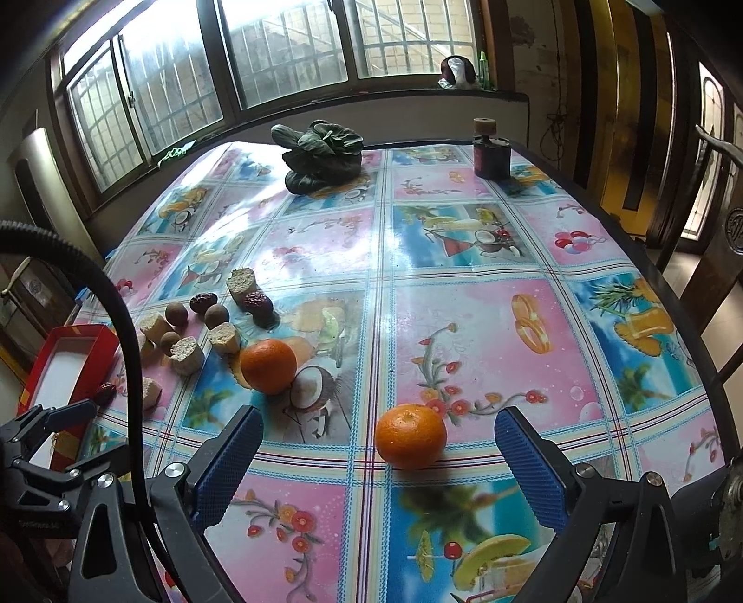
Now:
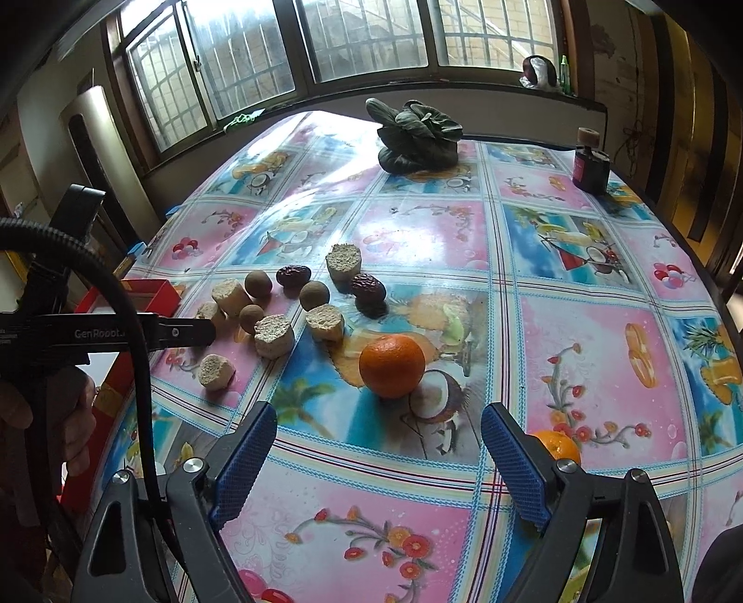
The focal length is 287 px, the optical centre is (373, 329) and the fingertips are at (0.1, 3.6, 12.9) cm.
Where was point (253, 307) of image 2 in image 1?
[170, 333]
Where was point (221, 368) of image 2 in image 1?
[148, 387]
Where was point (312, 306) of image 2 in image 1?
[214, 326]
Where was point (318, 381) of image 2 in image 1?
[221, 388]
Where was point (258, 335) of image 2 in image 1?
[173, 356]
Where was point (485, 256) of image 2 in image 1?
[366, 258]
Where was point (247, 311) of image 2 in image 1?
[165, 337]
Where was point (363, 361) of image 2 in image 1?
[242, 364]
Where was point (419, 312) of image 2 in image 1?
[301, 318]
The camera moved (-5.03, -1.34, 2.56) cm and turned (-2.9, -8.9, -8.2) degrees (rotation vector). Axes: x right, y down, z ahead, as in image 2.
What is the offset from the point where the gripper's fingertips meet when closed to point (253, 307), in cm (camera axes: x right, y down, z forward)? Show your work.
Same point in image 1: (170, 333)
Lens distortion: too large to triangulate
Depth by eye ≈ 19.8 cm
Right of the camera ≈ -8.9 cm
Down from the camera ≈ -1.7 cm
Offset = (right, down, depth) − fingertips = (-8.9, -1.7, 19.8) − (0.1, 3.6, 12.9) = (-9.0, -5.3, 6.9) cm
Between the fingers? no
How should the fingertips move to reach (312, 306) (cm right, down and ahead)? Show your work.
Same point in image 1: (214, 326)
Lens distortion: too large to triangulate
Depth by eye ≈ 20.1 cm
Right of the camera ≈ -4.4 cm
Down from the camera ≈ -1.7 cm
Offset = (right, down, depth) − fingertips = (-4.4, -1.7, 20.1) − (0.1, 3.6, 12.9) = (-4.5, -5.3, 7.2) cm
Between the fingers? no
